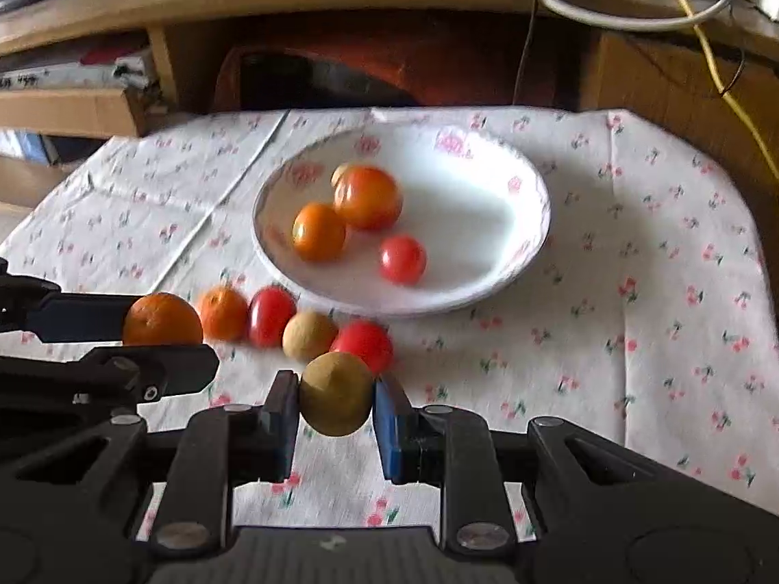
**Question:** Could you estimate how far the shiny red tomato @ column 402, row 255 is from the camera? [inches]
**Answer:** 11.0 in

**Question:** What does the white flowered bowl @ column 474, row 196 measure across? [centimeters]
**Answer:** 17.7 cm

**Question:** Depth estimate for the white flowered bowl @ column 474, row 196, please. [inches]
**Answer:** 13.1 in

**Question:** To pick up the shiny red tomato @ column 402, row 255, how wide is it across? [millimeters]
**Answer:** 25 mm

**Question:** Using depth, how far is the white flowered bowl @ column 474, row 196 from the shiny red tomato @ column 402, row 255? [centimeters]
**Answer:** 8.8 cm

